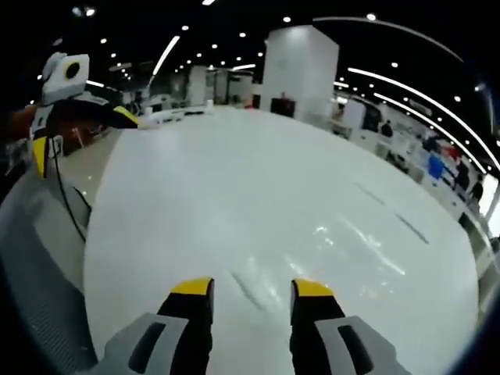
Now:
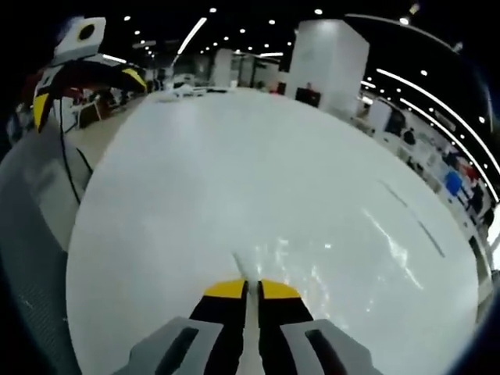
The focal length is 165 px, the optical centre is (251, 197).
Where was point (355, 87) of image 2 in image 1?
[329, 89]
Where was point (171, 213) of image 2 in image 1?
[172, 241]
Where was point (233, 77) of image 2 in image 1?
[208, 94]
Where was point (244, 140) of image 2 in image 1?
[226, 164]
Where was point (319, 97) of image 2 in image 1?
[293, 105]
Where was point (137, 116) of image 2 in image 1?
[121, 146]
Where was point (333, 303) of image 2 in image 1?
hidden
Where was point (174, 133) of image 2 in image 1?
[160, 162]
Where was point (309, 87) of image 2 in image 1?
[283, 97]
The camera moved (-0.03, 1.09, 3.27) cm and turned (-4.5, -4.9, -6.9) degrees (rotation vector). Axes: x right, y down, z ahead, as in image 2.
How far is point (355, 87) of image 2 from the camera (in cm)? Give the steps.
Same point in image 1: (329, 89)
Lens distortion: too large to triangulate
Depth by eye ≈ 188.2 cm
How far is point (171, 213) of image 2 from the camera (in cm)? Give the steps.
Same point in image 1: (172, 241)
Lens distortion: too large to triangulate
Depth by eye ≈ 16.4 cm
